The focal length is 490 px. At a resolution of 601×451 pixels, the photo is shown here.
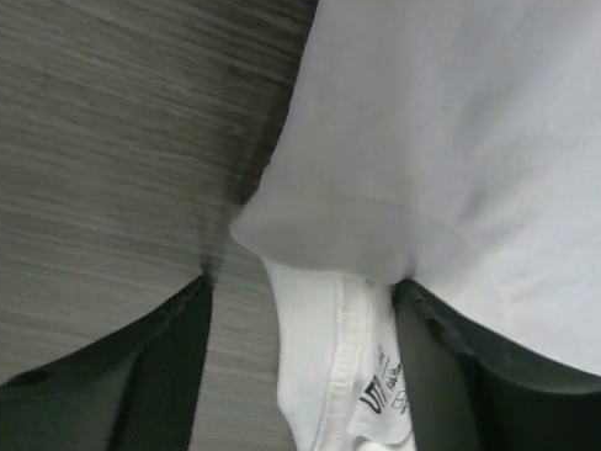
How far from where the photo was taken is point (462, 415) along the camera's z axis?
0.082m

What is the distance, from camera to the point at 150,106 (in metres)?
0.112

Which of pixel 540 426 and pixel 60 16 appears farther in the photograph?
pixel 60 16

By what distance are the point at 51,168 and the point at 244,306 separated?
0.230 feet

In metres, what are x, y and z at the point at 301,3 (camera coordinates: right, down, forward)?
(0.000, -0.045, 0.098)

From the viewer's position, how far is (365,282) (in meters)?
0.143

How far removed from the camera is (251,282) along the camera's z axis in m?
0.152

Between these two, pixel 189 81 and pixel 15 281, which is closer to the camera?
pixel 189 81

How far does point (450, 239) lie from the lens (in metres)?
0.135

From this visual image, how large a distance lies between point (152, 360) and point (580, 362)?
0.169 m

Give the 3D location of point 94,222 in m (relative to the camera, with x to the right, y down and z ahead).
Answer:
(-0.057, -0.001, 0.134)

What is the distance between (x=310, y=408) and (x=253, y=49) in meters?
0.129

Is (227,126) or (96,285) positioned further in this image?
(96,285)

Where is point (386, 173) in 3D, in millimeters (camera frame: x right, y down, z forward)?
(22, -13, 121)

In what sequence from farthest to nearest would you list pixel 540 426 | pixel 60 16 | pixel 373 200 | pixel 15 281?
pixel 15 281 → pixel 373 200 → pixel 60 16 → pixel 540 426

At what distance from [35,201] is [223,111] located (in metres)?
0.058

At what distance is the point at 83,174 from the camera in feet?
0.407

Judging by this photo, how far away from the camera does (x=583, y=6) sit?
0.321 ft

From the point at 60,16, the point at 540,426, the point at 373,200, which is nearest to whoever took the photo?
the point at 540,426

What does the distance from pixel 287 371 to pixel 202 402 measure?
49mm

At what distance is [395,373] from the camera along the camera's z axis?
0.168 m

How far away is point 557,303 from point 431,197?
0.069 meters

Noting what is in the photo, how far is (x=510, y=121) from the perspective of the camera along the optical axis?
112 mm
